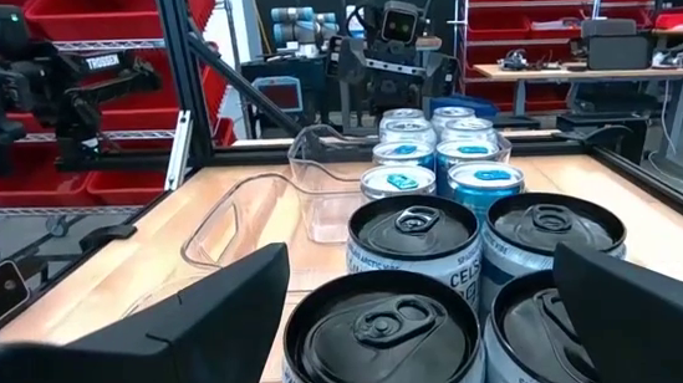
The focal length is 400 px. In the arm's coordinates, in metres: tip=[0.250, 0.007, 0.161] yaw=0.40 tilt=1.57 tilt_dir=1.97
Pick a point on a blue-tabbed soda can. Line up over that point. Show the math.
Blue-tabbed soda can: at (483, 180)
Going straight down, the gripper lands at: (424, 335)
Gap right in the image ~ 0.056 m
Gap up in the image ~ 0.162 m
Image right, in the arm's axes = (cos(yaw), sin(yaw)) = (cos(0.40), sin(0.40)) = (0.921, 0.389)
Image up, in the arm's axes = (-sin(yaw), cos(yaw)) = (-0.389, 0.921)
Move = gap right * image right + gap up * image up = 0.056 * (0.921, 0.389) + 0.162 * (-0.389, 0.921) = (-0.011, 0.171) m
Target = tip + move = (0.250, 0.007) + (-0.011, 0.171) = (0.239, 0.178) m
Length of the move = sqrt((-0.011)**2 + 0.171**2) = 0.171 m
Lined up before the move (within 0.02 m)? 0.171 >= 0.02, so no
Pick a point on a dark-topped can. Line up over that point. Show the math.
Dark-topped can: at (383, 347)
Going straight down, the gripper lands at: (424, 335)
Gap right in the image ~ -0.012 m
Gap up in the image ~ -0.003 m
Image right, in the arm's axes = (cos(yaw), sin(yaw)) = (cos(0.40), sin(0.40)) = (0.921, 0.389)
Image up, in the arm's axes = (-sin(yaw), cos(yaw)) = (-0.389, 0.921)
Move = gap right * image right + gap up * image up = -0.012 * (0.921, 0.389) + (-0.003) * (-0.389, 0.921) = (-0.010, -0.007) m
Target = tip + move = (0.250, 0.007) + (-0.010, -0.007) = (0.240, 0.000) m
Length of the move = sqrt((-0.010)**2 + (-0.007)**2) = 0.012 m
Lined up before the move (within 0.02 m)? 0.012 < 0.02, so yes
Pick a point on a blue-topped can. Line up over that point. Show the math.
Blue-topped can: at (394, 153)
Going straight down, the gripper lands at: (424, 335)
Gap right in the image ~ -0.003 m
Gap up in the image ~ 0.231 m
Image right, in the arm's axes = (cos(yaw), sin(yaw)) = (cos(0.40), sin(0.40)) = (0.921, 0.389)
Image up, in the arm's axes = (-sin(yaw), cos(yaw)) = (-0.389, 0.921)
Move = gap right * image right + gap up * image up = -0.003 * (0.921, 0.389) + 0.231 * (-0.389, 0.921) = (-0.093, 0.212) m
Target = tip + move = (0.250, 0.007) + (-0.093, 0.212) = (0.157, 0.219) m
Length of the move = sqrt((-0.093)**2 + 0.212**2) = 0.232 m
Lined up before the move (within 0.02 m)? 0.232 >= 0.02, so no
